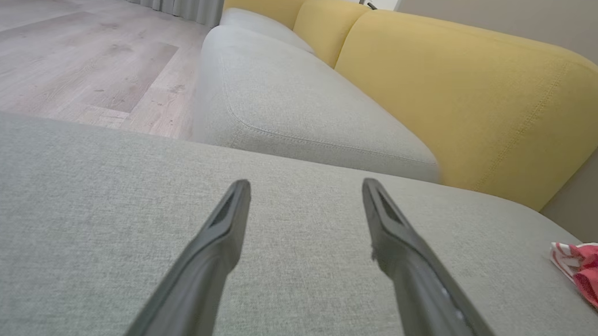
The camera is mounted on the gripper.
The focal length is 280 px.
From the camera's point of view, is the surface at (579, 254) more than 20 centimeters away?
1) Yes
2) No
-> 1
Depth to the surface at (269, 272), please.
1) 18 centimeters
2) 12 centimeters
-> 1
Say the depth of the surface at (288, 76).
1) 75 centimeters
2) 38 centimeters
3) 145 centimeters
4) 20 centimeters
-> 1
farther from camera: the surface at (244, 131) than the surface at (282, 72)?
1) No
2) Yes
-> 1
